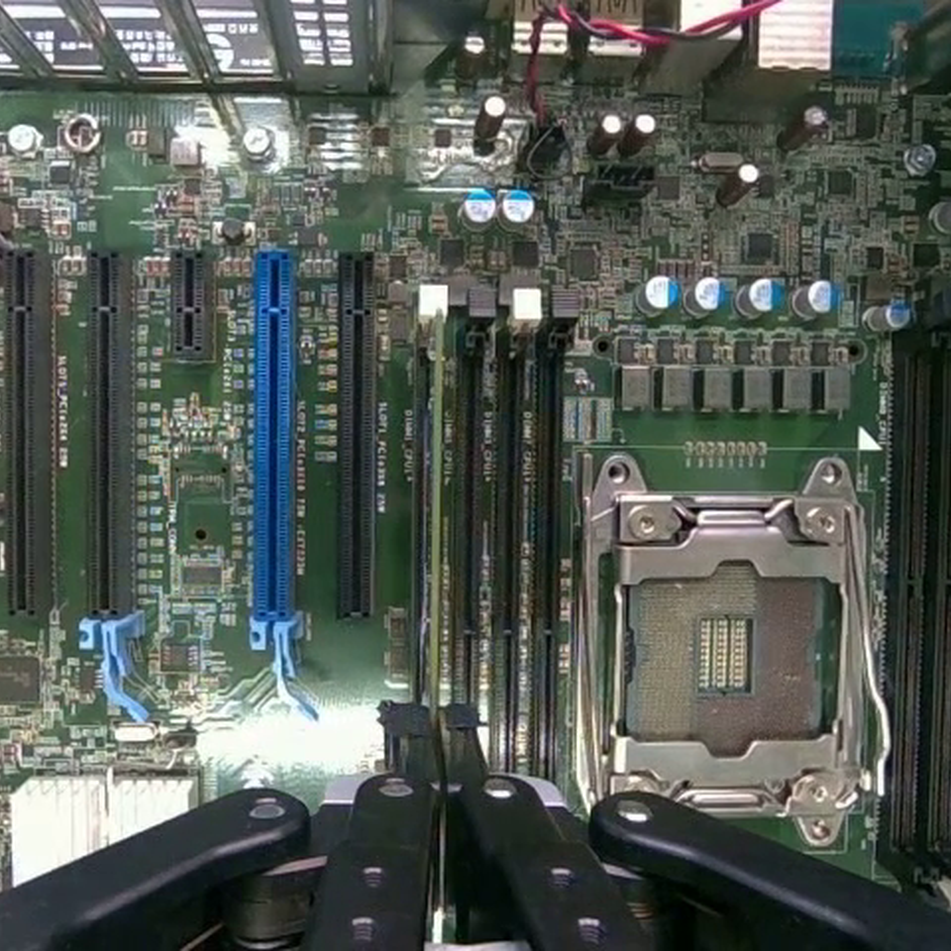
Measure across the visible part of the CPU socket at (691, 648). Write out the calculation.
True span ≈ 7.8 cm
Opposite edges: (577, 647), (872, 652)
Apparent span = √((872 − 577)² + (652 − 647)²) = 295 px
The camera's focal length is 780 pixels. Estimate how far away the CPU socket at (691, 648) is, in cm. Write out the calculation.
Distance = focal length × true span ÷ apparent span = 780 × 7.8 ÷ 295 = 20.6 cm
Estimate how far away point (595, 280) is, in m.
0.201
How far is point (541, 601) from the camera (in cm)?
20.1
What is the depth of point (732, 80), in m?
0.183
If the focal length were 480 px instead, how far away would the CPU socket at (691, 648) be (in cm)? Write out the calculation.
Distance = focal length × true span ÷ apparent span = 480 × 7.8 ÷ 295 = 12.7 cm
